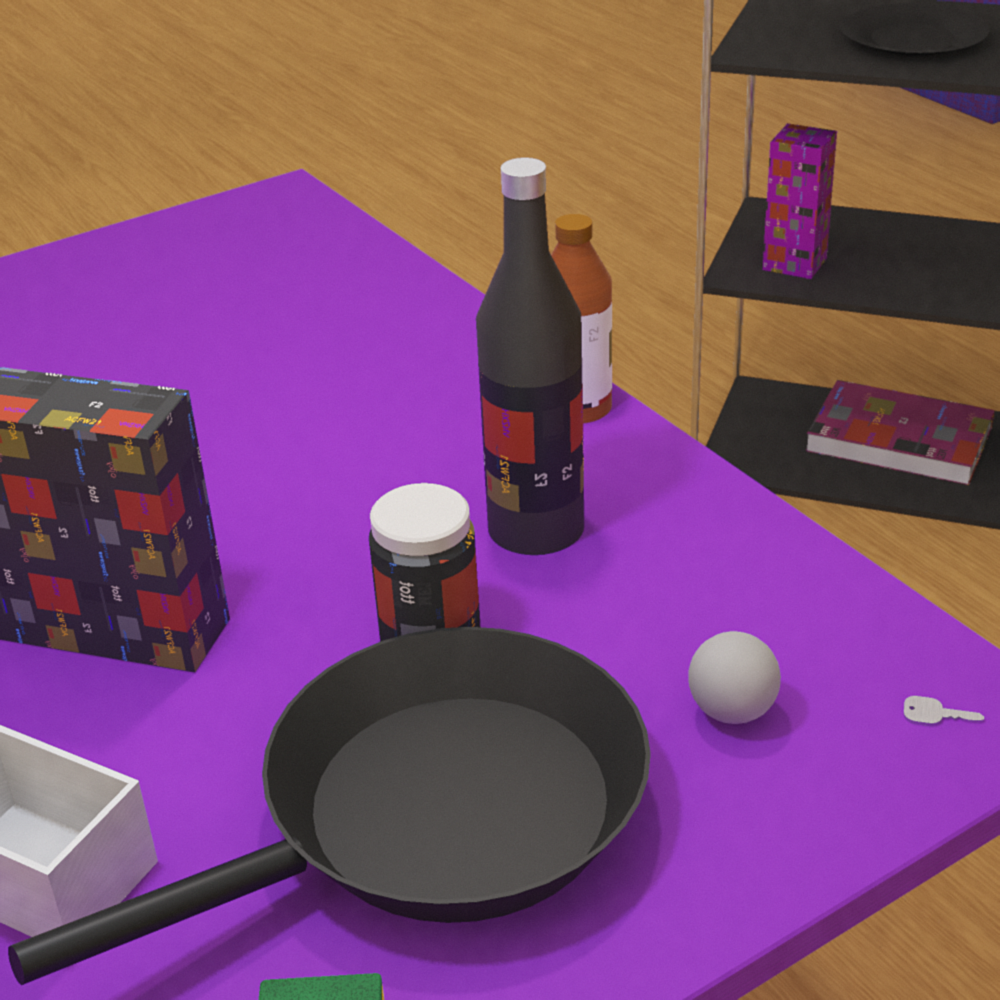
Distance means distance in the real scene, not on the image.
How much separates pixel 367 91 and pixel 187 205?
205.1 cm

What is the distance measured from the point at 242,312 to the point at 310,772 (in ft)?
2.15

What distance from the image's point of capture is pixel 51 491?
42.15 inches

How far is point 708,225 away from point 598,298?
1.83m

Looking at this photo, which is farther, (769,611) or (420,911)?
(769,611)

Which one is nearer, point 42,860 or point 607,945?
point 607,945

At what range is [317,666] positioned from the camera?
1.14m

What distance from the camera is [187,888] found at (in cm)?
90.0

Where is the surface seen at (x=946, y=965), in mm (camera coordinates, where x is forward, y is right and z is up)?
(1664, 462, -482)

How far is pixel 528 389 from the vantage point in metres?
1.14

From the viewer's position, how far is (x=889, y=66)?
6.518ft

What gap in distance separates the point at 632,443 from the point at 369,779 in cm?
43.3

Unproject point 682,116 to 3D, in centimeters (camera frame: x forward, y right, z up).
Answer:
(352.6, 40.0, 84.1)

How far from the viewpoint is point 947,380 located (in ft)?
8.51

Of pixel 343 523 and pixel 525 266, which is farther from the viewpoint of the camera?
pixel 343 523

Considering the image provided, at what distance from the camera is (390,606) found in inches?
43.33

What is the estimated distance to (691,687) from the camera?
105.7cm
